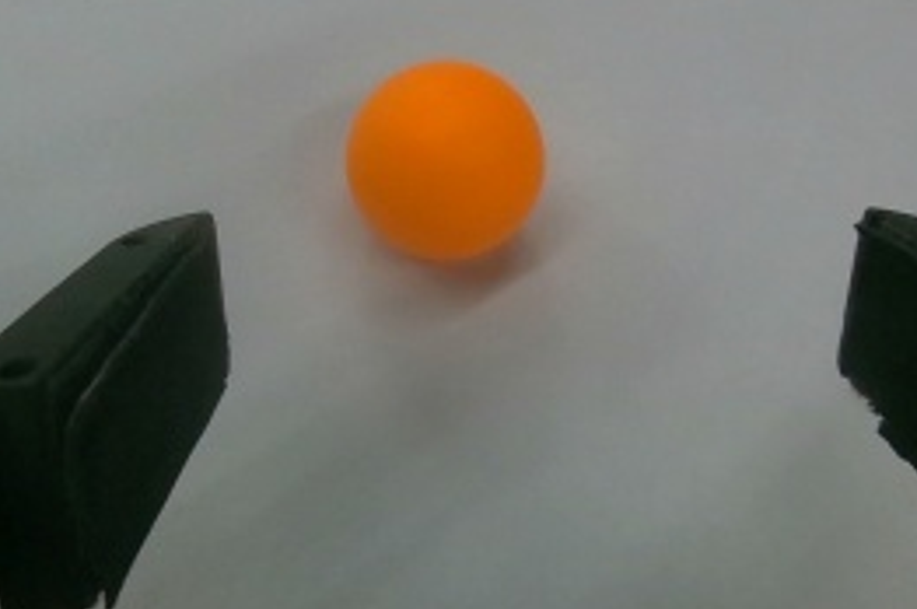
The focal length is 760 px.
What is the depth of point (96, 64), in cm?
17.6
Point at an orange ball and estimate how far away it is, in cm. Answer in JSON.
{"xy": [446, 152], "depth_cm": 13.8}
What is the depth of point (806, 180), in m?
0.19
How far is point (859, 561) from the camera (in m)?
0.14
